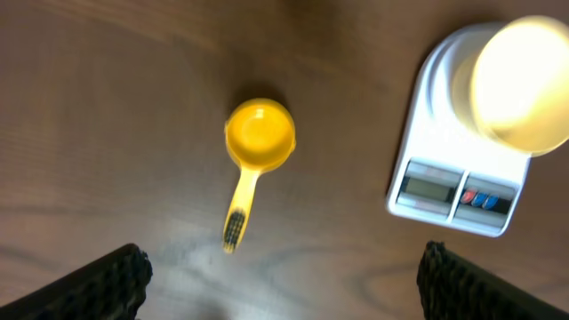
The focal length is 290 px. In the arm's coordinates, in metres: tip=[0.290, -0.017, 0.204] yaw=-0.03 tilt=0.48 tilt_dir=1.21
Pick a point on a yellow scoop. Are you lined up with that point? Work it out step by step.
Yellow scoop: pixel (260, 125)
Going straight down, the gripper lands at: (253, 194)
Gap right in the picture ≈ 0.007 m
Gap up in the picture ≈ 0.068 m
Picture right, in the arm's axes = (cos(yaw), sin(yaw)) = (cos(-0.03), sin(-0.03)) = (1.000, -0.030)
Picture up, in the arm's axes = (-sin(yaw), cos(yaw)) = (0.030, 1.000)
Move = gap right * picture right + gap up * picture up = 0.007 * (1.000, -0.030) + 0.068 * (0.030, 1.000) = (0.009, 0.068) m
New position = tip + move = (0.290, -0.017) + (0.009, 0.068) = (0.299, 0.051) m
Length of the move = sqrt(0.009^2 + 0.068^2) = 0.069 m
Lined up (within 0.02 m)? 0.069 >= 0.02, so no
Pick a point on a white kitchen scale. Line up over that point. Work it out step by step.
White kitchen scale: pixel (459, 176)
Going straight down, the gripper lands at: (253, 194)
Gap right in the picture ≈ 0.226 m
Gap up in the picture ≈ 0.017 m
Picture right, in the arm's axes = (cos(yaw), sin(yaw)) = (cos(-0.03), sin(-0.03)) = (1.000, -0.030)
Picture up, in the arm's axes = (-sin(yaw), cos(yaw)) = (0.030, 1.000)
Move = gap right * picture right + gap up * picture up = 0.226 * (1.000, -0.030) + 0.017 * (0.030, 1.000) = (0.227, 0.010) m
New position = tip + move = (0.290, -0.017) + (0.227, 0.010) = (0.517, -0.007) m
Length of the move = sqrt(0.227^2 + 0.010^2) = 0.227 m
Lined up before moving (within 0.02 m)? 0.227 >= 0.02, so no
